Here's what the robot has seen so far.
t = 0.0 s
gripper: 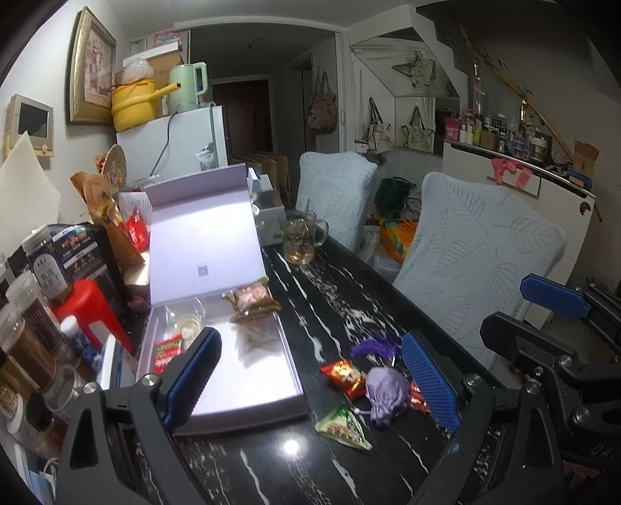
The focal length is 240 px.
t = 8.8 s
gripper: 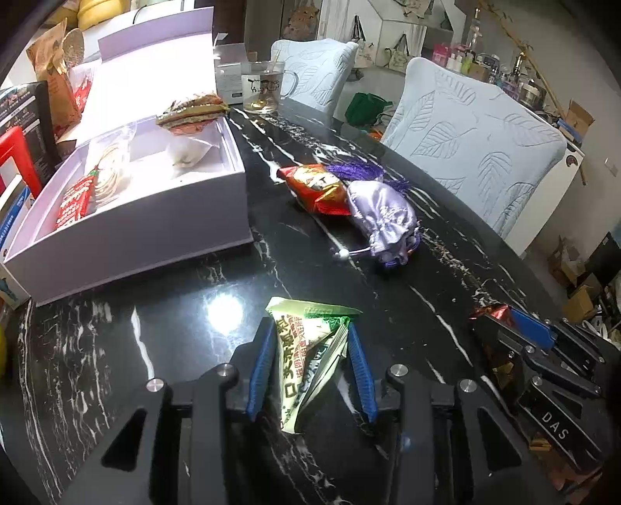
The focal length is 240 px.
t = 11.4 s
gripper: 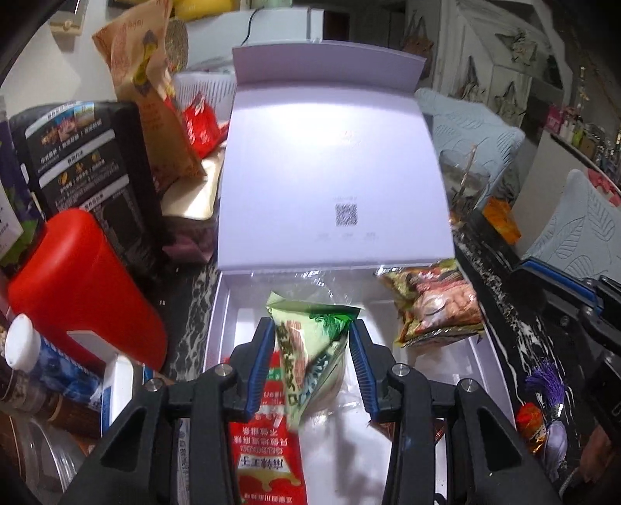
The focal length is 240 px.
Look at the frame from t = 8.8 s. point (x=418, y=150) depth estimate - 19.2 inches
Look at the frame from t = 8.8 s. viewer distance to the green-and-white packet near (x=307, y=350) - 4.0 inches
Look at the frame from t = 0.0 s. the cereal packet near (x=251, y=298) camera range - 13.1 inches
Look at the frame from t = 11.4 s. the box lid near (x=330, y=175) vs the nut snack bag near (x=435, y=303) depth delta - 2.4 inches
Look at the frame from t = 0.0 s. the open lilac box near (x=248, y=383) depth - 11.7 inches
